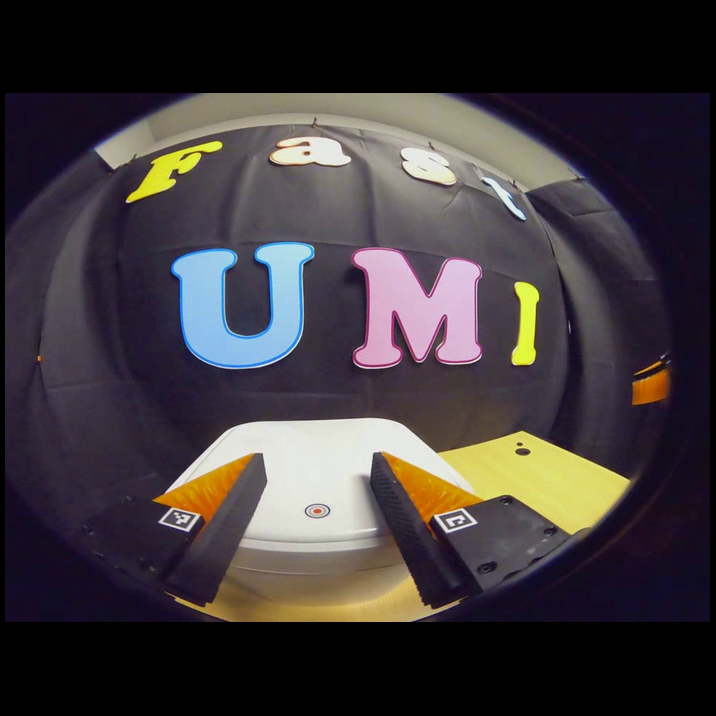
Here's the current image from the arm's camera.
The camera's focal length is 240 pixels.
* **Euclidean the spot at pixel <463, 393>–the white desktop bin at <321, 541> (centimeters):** 62.3
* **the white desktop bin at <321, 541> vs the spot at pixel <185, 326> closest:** white desktop bin at <321, 541>
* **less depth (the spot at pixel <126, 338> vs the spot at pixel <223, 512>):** spot at pixel <223, 512>
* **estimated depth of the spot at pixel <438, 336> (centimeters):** 56.2
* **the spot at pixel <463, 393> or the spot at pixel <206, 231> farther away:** spot at pixel <463, 393>
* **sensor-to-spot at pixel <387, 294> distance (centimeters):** 51.6
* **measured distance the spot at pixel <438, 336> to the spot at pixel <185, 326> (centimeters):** 61.4
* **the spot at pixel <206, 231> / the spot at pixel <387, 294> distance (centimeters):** 47.1
